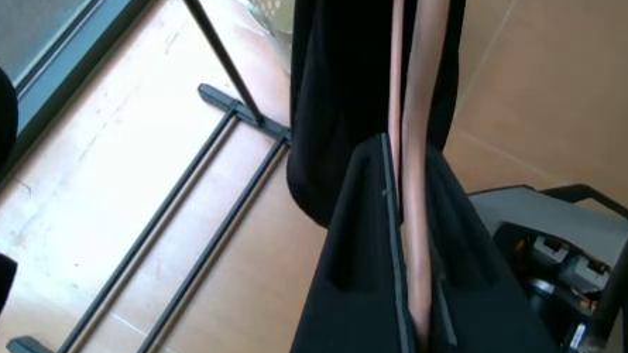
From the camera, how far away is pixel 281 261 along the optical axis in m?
1.150

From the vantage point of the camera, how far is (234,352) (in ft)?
3.621

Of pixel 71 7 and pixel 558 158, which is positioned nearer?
pixel 558 158

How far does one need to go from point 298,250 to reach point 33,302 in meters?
0.664

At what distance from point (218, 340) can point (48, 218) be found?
560 mm

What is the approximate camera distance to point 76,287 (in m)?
1.197

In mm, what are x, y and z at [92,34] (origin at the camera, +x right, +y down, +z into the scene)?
(-636, -411, 1387)

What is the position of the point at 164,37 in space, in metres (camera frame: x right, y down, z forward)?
(-0.435, -0.408, 1.390)

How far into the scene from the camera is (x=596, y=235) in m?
0.848

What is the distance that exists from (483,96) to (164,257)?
931mm

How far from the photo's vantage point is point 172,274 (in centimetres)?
117.2

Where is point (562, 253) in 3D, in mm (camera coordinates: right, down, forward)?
(522, 163, 919)

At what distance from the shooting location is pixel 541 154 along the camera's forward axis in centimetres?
114.5

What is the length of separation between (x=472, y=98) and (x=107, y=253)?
3.375 feet

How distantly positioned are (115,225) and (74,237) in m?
0.108

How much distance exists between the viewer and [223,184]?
48.31 inches

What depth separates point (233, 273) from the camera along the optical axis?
1.156m

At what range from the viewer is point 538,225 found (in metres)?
0.876

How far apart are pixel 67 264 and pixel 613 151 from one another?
4.683 feet
